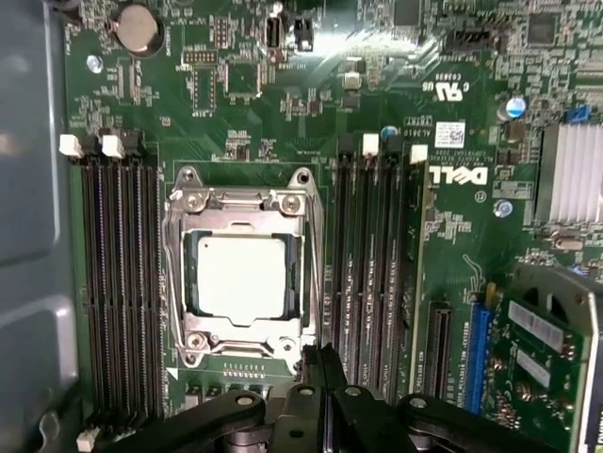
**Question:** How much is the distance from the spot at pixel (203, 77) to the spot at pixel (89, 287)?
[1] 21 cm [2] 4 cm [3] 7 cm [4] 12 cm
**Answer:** 4

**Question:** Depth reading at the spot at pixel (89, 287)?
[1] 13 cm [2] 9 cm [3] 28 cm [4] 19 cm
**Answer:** 4

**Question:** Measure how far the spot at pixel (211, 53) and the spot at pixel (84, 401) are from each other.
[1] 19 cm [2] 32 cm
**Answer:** 1

